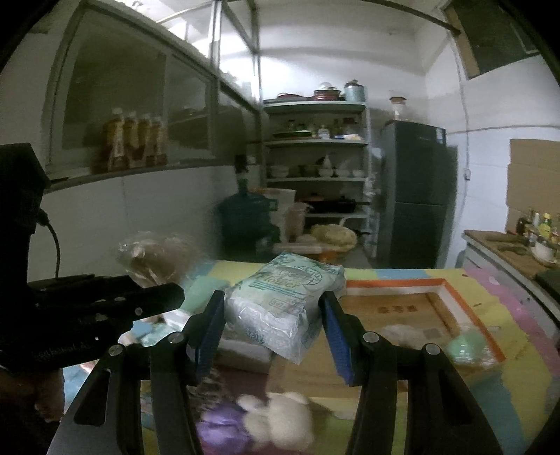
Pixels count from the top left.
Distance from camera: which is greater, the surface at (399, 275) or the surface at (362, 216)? The surface at (362, 216).
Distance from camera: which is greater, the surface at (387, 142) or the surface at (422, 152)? The surface at (387, 142).
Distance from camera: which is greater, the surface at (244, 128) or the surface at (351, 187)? The surface at (351, 187).
